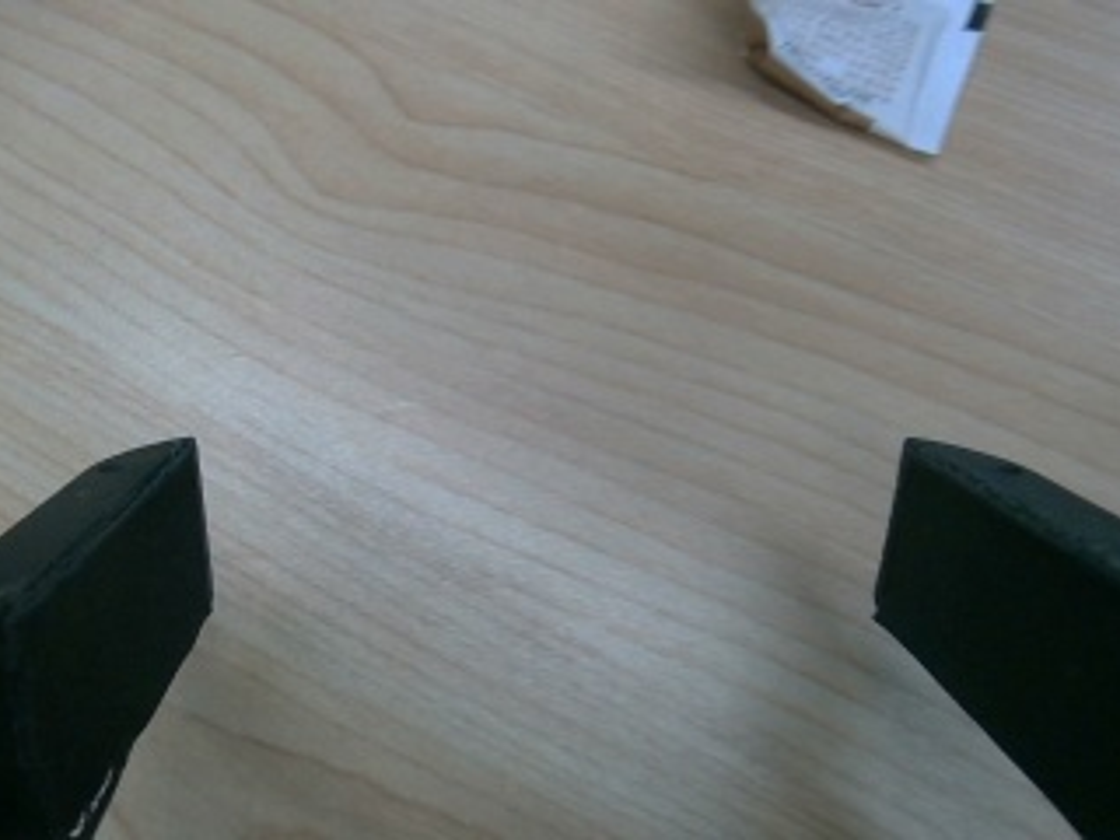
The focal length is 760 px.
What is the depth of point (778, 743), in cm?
10.2
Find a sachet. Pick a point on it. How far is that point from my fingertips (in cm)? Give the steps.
Where the fingertips would meet: pixel (538, 463), depth: about 11.2 cm
Sachet: pixel (869, 50), depth: about 14.9 cm
Ahead = object depth - fingertip depth = 14.9 - 11.2 = 3.7 cm
Right of the fingertips: about 6.9 cm
Down from the fingertips: about -7.9 cm
Distance = sqrt(ahead^2 + right^2 + down^2) = sqrt(3.7^2 + 6.9^2 + (-7.9)^2) = 11.1 cm
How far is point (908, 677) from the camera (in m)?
0.10
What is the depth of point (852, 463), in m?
0.12
